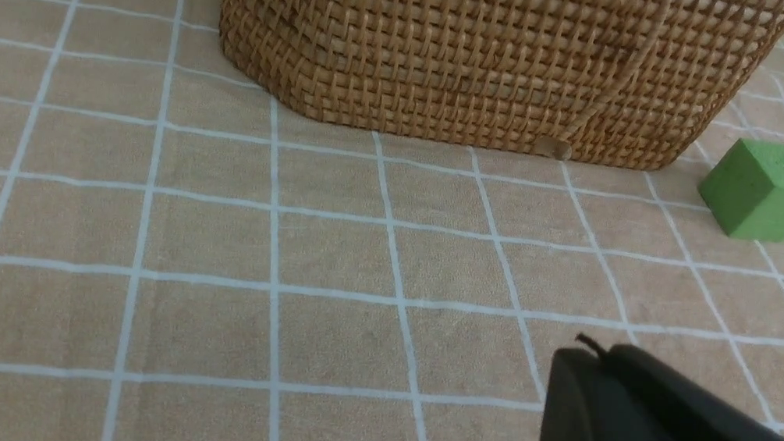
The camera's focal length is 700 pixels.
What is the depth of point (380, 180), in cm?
30.4
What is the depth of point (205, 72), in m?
0.33
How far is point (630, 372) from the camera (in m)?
0.10
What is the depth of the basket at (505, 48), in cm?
31.4
